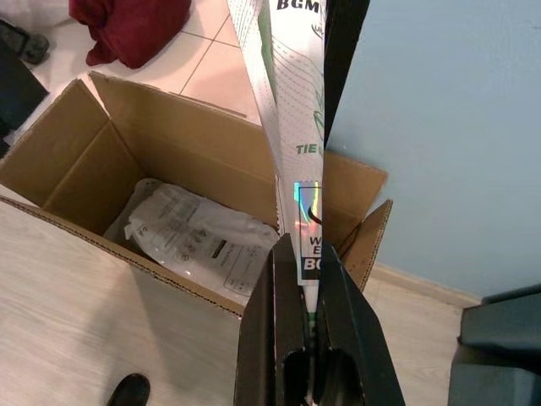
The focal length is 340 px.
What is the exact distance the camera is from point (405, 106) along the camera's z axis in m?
0.34

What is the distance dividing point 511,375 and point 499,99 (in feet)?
1.67

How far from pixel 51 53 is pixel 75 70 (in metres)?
0.11

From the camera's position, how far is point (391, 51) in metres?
0.29

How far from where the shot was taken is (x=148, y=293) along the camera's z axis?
2.502ft

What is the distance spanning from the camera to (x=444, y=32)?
257 mm

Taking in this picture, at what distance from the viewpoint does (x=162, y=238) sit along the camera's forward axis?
0.59 metres

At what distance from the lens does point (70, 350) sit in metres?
0.71

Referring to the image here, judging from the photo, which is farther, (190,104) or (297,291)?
(190,104)

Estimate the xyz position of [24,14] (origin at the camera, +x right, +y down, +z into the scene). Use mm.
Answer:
(-691, -515, 973)

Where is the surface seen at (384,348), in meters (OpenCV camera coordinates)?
(0.022, 0.029, 0.068)

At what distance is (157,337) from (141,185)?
0.32 m

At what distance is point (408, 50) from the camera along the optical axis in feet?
0.92

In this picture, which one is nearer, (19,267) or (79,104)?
(79,104)

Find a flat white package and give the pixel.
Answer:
(292, 127)

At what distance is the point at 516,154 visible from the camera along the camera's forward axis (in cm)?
34.2

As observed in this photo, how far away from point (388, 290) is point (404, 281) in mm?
54
